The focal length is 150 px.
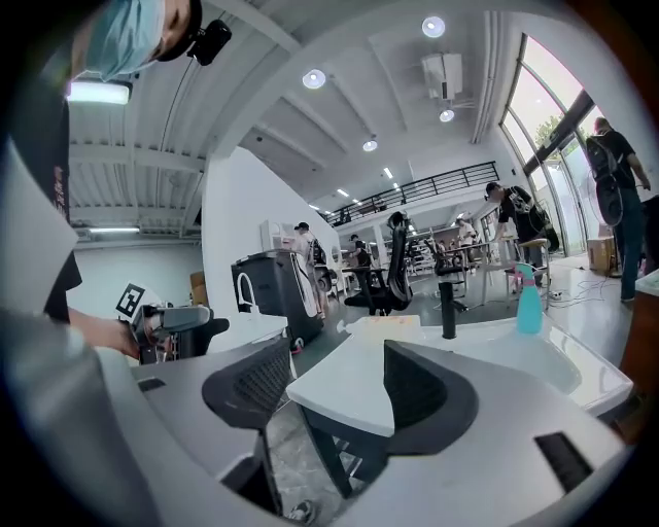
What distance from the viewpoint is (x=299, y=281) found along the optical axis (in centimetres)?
168.8

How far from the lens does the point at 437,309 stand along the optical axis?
180.5 centimetres

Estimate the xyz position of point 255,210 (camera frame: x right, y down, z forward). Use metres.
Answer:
(-1.533, -1.123, 2.824)

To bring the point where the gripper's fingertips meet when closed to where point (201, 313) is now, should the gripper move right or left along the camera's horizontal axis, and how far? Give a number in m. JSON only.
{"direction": "left", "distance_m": 0.183}

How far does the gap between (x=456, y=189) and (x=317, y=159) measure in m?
5.86

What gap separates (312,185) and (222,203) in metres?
6.63

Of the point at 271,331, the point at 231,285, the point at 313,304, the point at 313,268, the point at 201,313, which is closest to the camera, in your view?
the point at 201,313

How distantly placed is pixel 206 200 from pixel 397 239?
1930 millimetres

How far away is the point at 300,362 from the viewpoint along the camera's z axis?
1.25 meters

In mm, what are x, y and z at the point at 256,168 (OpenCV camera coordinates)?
(-1715, -2232, 2976)

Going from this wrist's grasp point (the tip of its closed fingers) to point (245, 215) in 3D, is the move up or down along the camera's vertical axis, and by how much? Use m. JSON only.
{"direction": "up", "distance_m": 1.006}

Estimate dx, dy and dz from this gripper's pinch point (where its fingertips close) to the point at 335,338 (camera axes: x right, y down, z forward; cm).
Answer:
(3.7, 76.5, 157.2)

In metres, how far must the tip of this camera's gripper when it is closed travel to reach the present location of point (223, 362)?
0.07

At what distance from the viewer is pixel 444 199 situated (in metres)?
4.73

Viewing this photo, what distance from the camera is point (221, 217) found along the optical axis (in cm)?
144.3

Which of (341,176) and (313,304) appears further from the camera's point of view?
(341,176)

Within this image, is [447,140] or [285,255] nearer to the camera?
[285,255]

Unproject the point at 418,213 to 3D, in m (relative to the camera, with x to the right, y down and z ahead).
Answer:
(3.309, -2.040, 5.362)

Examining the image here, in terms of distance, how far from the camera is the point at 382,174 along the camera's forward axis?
6258 mm

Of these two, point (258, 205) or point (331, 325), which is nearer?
point (331, 325)

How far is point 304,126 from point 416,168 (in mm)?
4737

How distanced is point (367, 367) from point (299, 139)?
24.076 feet

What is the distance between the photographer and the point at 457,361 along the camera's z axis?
0.05 metres

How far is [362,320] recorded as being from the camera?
56.4 cm

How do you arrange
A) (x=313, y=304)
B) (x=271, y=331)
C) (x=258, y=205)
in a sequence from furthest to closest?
(x=258, y=205)
(x=313, y=304)
(x=271, y=331)

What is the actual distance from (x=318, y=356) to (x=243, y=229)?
244.4 centimetres

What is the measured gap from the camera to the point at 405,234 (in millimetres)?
1278
